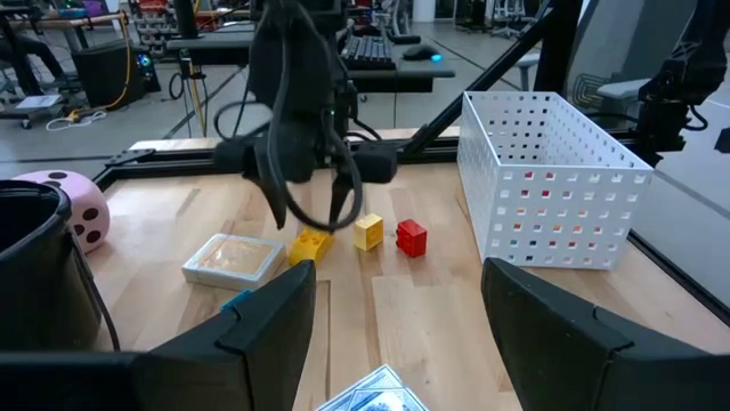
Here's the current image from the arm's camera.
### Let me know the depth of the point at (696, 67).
About 59.5 centimeters

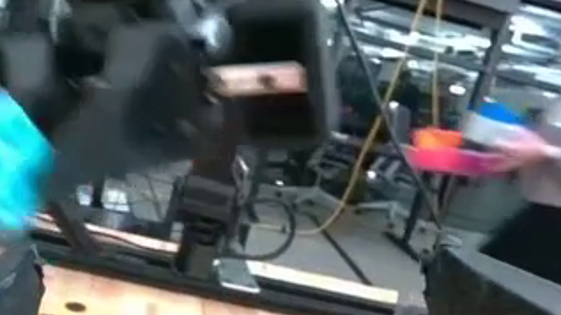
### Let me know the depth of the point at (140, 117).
About 20.7 centimeters

